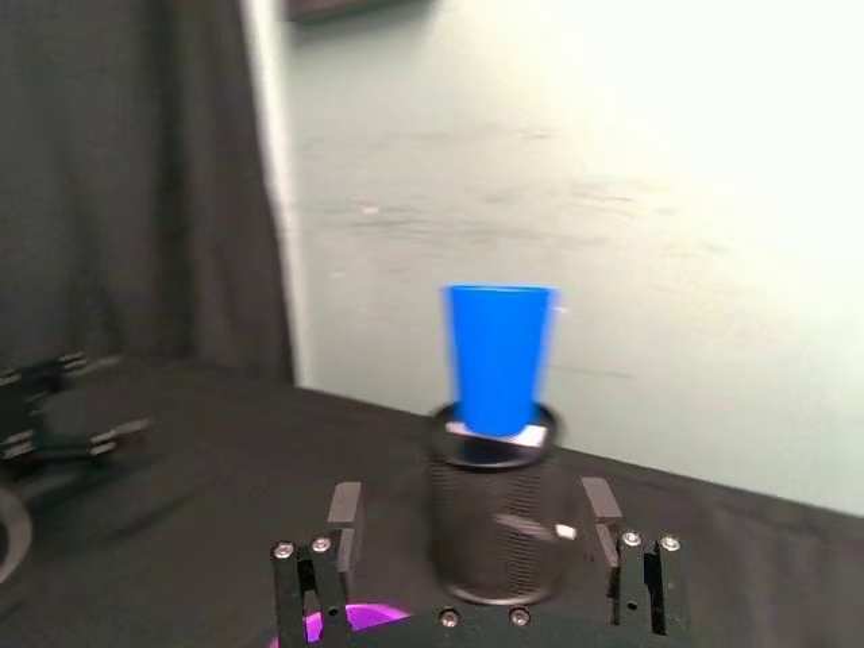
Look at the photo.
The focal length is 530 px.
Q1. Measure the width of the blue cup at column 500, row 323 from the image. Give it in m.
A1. Approx. 0.051 meters.

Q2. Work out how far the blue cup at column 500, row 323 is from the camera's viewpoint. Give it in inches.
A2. Approx. 11.0 inches.

